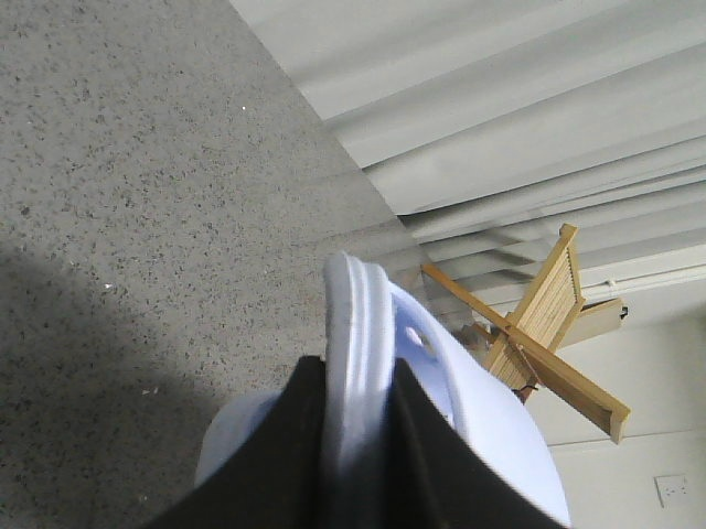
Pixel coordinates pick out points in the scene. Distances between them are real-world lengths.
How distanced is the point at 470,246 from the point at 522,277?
23.2cm

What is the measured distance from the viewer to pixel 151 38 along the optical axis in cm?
38.6

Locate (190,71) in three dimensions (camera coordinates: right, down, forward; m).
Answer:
(-0.126, -0.132, 0.422)

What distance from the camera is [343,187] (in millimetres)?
703

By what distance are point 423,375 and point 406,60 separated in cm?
50.9

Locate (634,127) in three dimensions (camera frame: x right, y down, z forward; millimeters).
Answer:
(396, -163, 774)

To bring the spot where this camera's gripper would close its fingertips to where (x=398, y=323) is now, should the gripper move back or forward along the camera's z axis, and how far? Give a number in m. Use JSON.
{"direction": "forward", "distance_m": 0.047}

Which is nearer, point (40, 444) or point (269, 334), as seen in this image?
point (40, 444)

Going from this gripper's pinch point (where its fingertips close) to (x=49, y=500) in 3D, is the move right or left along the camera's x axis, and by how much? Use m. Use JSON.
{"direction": "left", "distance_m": 0.132}

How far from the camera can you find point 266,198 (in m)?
0.49

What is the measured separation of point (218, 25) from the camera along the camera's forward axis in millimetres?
484

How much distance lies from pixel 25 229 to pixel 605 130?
744 millimetres

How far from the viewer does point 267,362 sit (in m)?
0.43

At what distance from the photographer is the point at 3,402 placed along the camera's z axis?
22.8 cm

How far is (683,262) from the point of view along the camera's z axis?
128.6 centimetres

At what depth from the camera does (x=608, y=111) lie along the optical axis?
0.74 metres

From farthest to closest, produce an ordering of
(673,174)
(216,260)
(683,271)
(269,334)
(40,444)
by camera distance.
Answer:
(683,271) → (673,174) → (269,334) → (216,260) → (40,444)

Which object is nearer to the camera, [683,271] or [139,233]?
[139,233]

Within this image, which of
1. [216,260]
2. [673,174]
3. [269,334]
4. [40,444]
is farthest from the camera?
[673,174]

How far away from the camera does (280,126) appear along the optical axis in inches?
22.10

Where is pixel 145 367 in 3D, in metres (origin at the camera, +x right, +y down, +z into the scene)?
(-0.118, 0.071, 0.308)

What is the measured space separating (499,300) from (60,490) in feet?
4.14

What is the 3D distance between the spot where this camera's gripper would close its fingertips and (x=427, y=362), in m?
0.05

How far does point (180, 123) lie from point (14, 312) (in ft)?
0.63

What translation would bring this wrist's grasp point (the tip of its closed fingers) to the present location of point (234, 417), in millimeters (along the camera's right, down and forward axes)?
(-41, 28, 74)

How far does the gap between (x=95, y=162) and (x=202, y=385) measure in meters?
0.15

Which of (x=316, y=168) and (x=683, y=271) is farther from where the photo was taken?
(x=683, y=271)
